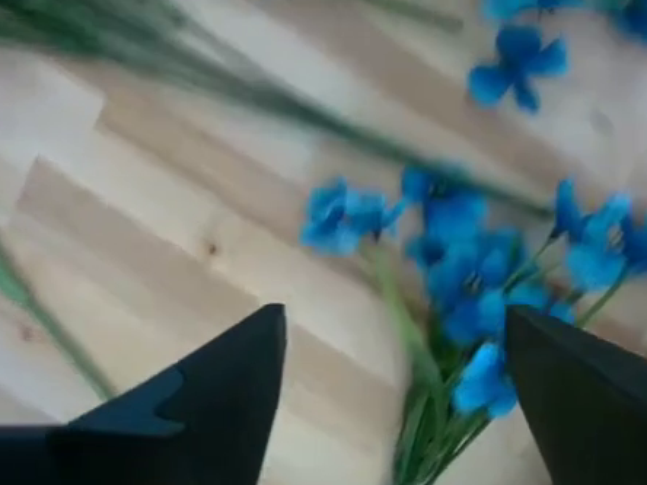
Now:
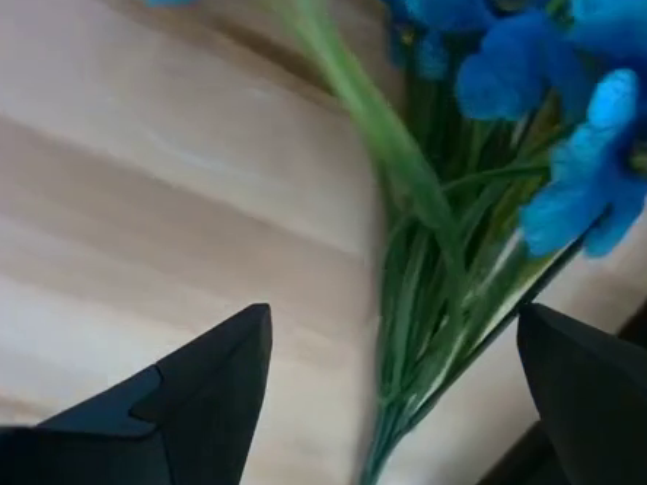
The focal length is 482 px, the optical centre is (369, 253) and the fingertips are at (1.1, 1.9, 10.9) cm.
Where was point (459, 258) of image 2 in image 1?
[443, 409]
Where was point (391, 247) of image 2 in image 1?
[409, 390]
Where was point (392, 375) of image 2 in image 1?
[402, 468]
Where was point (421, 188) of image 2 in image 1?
[426, 365]
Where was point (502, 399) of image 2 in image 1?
out of view
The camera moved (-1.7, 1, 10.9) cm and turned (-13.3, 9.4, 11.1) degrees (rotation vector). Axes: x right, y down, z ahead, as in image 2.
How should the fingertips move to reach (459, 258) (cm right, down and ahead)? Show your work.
Match in image 1: (443, 409)
Lens distortion: small
With the camera's turn undone = (443, 409) rotated by (13.3, -9.4, -11.1) degrees = (378, 283)
Shift in x = 378 - 459 = -81 px
Pixels from centre = 378 - 369 = 9 px
Depth = (focal length × move right - pixels from centre × move ahead) / shift = (482 × (-1.7) - 9 × 10.9) / (-81) = (-819.4 - 98.1) / (-81) = -917.5 / (-81) = 11.3 cm
Right of the camera = (x - centre x) × depth / focal length = (459 - 369) × 11.3 / 482 = 2.1 cm
Down from the camera = (y - centre y) × depth / focal length = (258 - 253) × 11.3 / 482 = 0.1 cm
Offset = (right, down, depth) - fingertips = (2.1, 0.1, 11.3) - (1.1, 1.9, 10.9) = (1.0, -1.8, 0.4) cm
Between the fingers? maybe
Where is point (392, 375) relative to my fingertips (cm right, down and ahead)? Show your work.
Match in image 1: (402, 468)
Lens distortion: small
With the camera's turn undone = (402, 468) rotated by (13.3, -9.4, -11.1) degrees = (351, 342)
Shift in x = 351 - 392 = -41 px
Pixels from centre = 351 - 369 = -18 px
Depth = (focal length × move right - pixels from centre × move ahead) / shift = (482 × (-1.7) - (-18) × 10.9) / (-41) = (-819.4 - (-196.2)) / (-41) = -623.2 / (-41) = 15.2 cm
Right of the camera = (x - centre x) × depth / focal length = (392 - 369) × 15.2 / 482 = 0.7 cm
Down from the camera = (y - centre y) × depth / focal length = (375 - 253) × 15.2 / 482 = 3.8 cm
Offset = (right, down, depth) - fingertips = (0.7, 3.8, 15.2) - (1.1, 1.9, 10.9) = (-0.4, 1.9, 4.3) cm
Between the fingers? no
